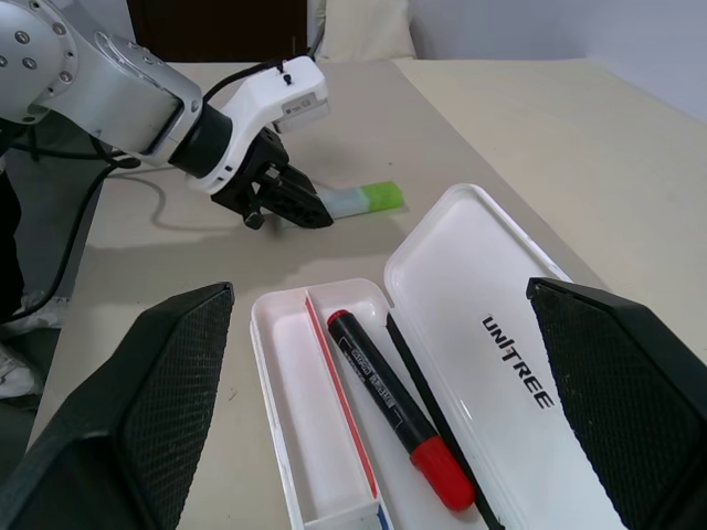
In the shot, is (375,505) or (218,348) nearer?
(218,348)

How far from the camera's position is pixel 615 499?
70 mm

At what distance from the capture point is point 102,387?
0.198 ft

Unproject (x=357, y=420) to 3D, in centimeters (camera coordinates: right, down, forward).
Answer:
(0.5, 8.7, 24.2)

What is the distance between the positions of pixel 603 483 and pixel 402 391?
166mm

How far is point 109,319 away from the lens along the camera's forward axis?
0.28 m

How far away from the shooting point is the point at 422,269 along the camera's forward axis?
0.30m

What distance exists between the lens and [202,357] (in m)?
0.08

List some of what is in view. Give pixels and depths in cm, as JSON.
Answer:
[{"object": "red marker", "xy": [398, 410], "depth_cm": 22.8}]

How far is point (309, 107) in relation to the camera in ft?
1.00

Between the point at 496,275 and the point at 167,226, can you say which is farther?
the point at 167,226

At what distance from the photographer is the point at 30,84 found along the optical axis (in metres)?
0.22

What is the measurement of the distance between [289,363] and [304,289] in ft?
0.17

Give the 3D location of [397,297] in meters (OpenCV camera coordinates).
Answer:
(0.035, 0.023, 0.306)

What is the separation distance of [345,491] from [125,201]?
303 millimetres

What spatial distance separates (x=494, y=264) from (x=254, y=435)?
167mm

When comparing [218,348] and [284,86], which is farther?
[284,86]

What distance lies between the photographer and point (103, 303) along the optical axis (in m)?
0.29
